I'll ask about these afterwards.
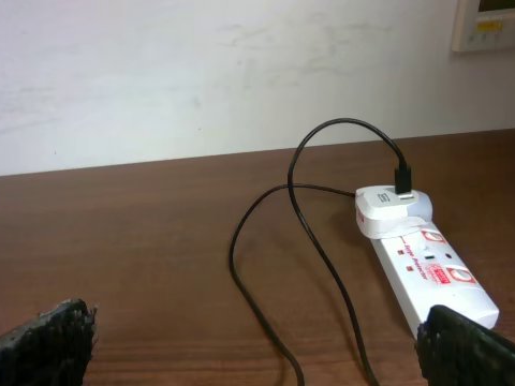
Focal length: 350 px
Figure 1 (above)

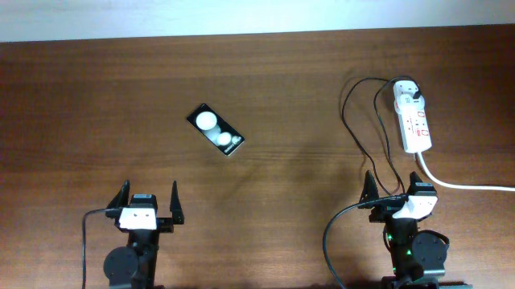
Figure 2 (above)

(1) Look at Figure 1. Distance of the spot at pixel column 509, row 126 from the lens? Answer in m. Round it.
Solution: 0.61m.
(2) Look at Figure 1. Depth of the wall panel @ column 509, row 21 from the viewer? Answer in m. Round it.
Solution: 0.51m.
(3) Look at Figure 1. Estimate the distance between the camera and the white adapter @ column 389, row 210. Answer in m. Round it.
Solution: 0.34m.
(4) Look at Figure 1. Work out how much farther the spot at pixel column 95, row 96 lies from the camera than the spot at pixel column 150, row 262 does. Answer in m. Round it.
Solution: 0.18m.
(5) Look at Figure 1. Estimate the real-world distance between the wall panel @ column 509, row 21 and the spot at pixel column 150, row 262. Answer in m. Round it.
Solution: 0.61m.
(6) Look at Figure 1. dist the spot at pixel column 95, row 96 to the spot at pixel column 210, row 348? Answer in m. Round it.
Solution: 0.46m.
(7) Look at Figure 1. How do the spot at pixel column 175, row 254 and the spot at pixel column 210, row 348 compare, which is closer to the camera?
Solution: The spot at pixel column 210, row 348.
